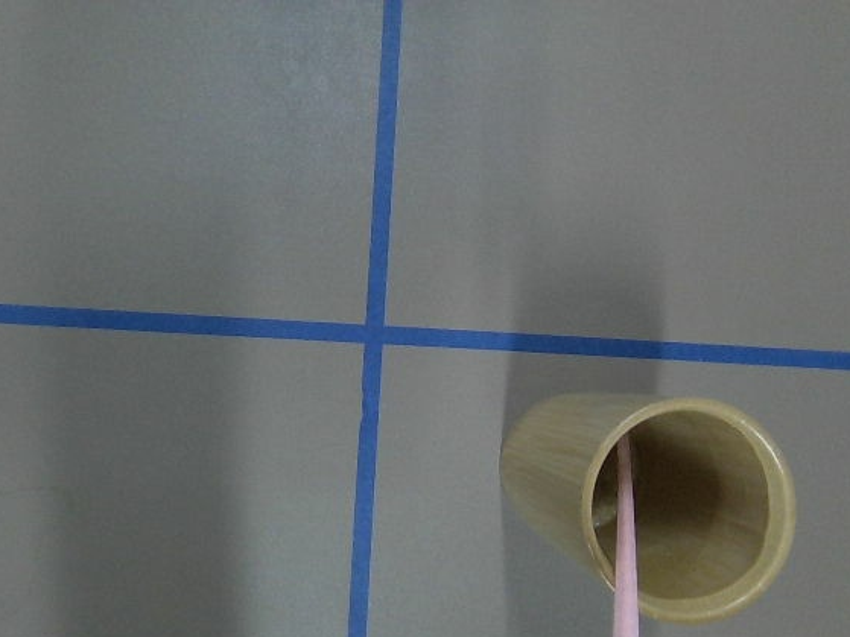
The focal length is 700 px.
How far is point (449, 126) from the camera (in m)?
0.380
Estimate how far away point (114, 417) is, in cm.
36.7
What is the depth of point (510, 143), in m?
0.382
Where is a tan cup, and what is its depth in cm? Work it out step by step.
Pixel: (713, 487)
Edges: (547, 400), (775, 576)
Size in the image = sqrt((775 - 547)^2 + (576 - 400)^2) = 288 px
Real size: about 12.9 cm
Distance = focal length * real size / size in the image = 700 * 12.9 / 288 = 31.4 cm
